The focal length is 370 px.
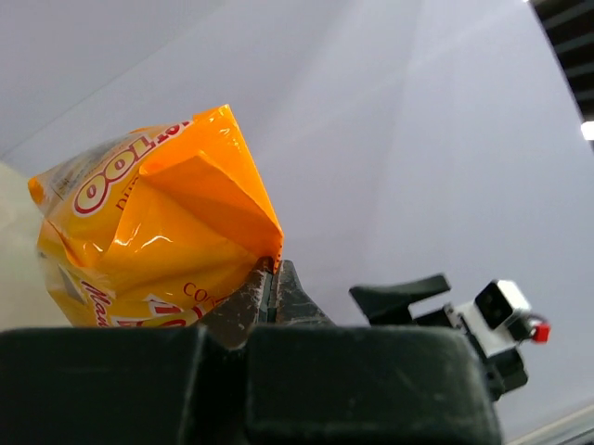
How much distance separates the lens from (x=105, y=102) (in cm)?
63.8

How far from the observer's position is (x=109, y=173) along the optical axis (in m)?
0.115

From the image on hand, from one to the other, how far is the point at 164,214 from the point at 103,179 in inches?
0.88

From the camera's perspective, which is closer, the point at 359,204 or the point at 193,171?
the point at 193,171

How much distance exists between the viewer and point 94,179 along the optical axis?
11.6 centimetres

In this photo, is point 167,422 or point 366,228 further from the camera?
point 366,228

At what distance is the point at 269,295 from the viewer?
0.343ft

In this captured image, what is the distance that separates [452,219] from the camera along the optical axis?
65.4 centimetres

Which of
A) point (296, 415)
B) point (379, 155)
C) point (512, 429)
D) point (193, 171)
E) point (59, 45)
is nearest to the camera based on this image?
point (296, 415)

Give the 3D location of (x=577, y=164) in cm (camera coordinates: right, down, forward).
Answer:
(50.1, -10.7, 62.7)

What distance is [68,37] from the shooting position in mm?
468

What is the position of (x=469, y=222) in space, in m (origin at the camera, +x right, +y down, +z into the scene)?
(0.323, -0.005, 0.654)

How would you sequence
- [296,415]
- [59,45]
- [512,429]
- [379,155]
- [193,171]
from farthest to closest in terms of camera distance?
[512,429] → [379,155] → [59,45] → [193,171] → [296,415]

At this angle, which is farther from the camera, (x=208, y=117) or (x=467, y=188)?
(x=467, y=188)

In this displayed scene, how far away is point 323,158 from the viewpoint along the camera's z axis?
641 millimetres

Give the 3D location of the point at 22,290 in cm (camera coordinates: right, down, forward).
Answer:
(-32.4, 7.8, 43.6)

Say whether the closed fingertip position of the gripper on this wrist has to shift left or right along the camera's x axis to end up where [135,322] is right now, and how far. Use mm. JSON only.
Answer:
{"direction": "left", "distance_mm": 46}

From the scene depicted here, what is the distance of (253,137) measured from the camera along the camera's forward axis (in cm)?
64.6

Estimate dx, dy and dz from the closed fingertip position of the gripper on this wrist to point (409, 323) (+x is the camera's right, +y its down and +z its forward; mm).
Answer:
(144, 96, 271)

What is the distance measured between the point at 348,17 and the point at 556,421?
87.6cm

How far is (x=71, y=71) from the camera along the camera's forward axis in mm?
541

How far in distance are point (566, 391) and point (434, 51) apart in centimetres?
70.9

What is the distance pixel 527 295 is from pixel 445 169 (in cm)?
29.3

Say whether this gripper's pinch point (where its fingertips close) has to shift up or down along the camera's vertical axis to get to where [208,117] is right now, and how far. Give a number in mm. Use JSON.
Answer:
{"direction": "up", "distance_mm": 53}

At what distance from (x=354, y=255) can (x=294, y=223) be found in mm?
125

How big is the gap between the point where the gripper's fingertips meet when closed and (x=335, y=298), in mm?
565

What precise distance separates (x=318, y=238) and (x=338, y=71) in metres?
0.290
